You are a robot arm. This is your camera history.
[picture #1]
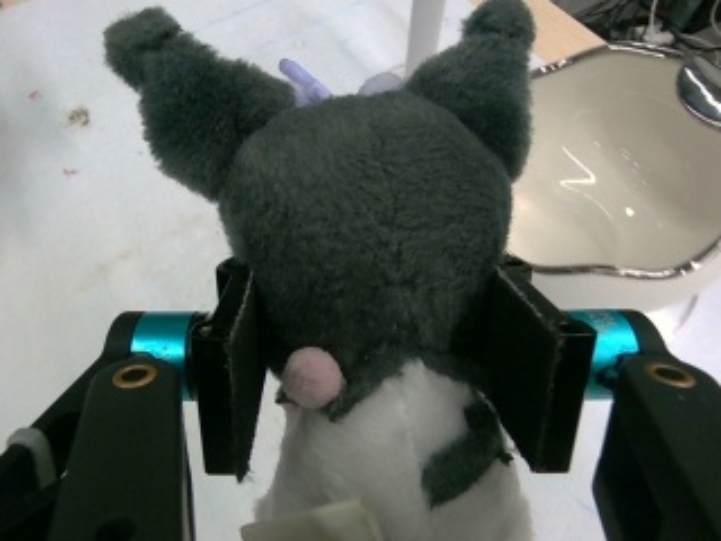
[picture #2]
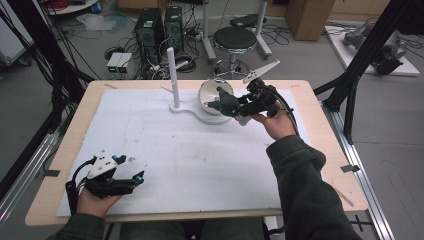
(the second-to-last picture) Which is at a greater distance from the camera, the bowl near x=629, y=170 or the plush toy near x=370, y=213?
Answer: bowl
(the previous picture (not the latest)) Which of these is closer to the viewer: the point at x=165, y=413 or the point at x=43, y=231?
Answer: point at x=165, y=413
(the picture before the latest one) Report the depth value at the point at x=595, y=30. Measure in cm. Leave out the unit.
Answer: 134.4
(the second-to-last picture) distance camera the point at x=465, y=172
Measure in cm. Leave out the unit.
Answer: 8.5
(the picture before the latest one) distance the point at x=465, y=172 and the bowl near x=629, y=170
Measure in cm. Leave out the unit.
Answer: 24.6
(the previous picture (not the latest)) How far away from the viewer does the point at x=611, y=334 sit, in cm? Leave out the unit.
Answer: 8.2
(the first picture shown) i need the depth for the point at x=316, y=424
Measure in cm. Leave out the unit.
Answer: 8.0
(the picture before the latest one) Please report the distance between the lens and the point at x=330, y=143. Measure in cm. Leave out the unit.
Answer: 8.4
